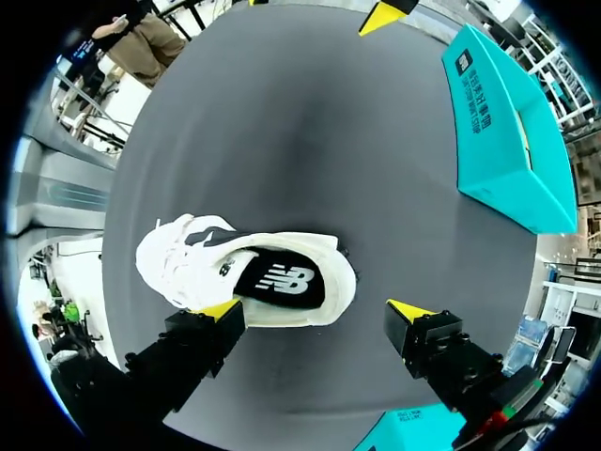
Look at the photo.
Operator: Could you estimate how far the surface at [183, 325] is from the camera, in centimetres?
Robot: 6.1 centimetres.
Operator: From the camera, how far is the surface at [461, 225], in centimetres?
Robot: 23.9 centimetres.
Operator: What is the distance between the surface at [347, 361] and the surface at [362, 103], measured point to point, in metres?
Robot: 0.377 metres.
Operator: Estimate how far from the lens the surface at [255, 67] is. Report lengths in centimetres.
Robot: 25.1 centimetres.
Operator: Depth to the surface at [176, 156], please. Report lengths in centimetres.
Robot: 24.4 centimetres.
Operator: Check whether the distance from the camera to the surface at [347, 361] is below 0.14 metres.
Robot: No.
